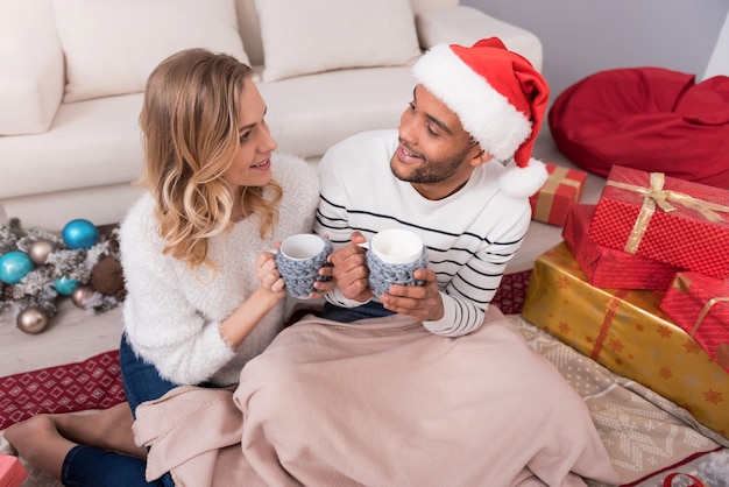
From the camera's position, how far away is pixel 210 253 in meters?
1.19

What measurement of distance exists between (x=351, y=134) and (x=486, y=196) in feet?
2.99

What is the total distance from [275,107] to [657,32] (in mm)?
2435

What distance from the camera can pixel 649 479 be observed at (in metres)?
1.41

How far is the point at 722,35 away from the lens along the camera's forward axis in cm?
331

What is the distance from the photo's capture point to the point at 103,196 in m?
1.96

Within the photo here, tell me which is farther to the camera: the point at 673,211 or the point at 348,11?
the point at 348,11

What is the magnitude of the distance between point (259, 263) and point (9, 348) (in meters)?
1.06

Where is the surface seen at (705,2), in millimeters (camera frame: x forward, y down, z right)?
(3168, -1354, 1918)

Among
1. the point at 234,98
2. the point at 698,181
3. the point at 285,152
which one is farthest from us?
the point at 698,181

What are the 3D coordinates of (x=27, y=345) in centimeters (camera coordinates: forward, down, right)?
(170, 31, -102)

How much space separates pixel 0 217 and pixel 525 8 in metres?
2.63

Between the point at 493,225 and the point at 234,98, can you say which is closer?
the point at 234,98

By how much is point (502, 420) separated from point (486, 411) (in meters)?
0.04

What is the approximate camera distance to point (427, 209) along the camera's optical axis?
127 cm

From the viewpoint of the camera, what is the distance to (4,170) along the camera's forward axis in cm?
175

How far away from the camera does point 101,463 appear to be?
1244 millimetres

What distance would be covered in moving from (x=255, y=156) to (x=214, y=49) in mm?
1196

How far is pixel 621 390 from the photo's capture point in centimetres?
163

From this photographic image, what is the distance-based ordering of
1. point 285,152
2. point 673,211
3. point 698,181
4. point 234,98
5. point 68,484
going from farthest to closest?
point 698,181
point 285,152
point 673,211
point 68,484
point 234,98

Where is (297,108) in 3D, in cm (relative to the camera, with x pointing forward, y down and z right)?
(199, -48, -24)

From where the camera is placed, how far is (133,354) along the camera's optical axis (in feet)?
4.54
